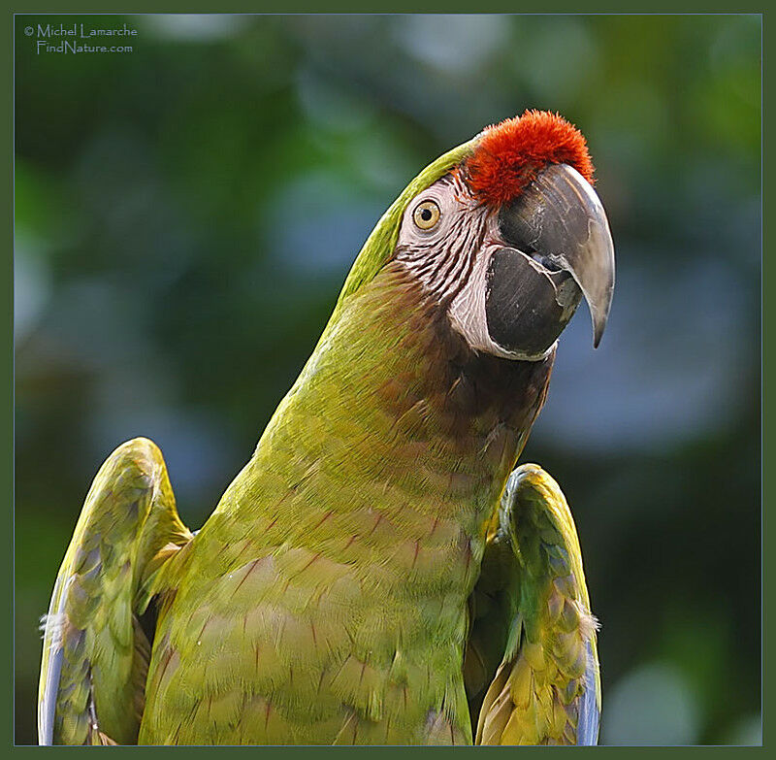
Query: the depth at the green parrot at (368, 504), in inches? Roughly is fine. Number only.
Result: 22
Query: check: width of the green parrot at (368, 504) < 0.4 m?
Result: yes
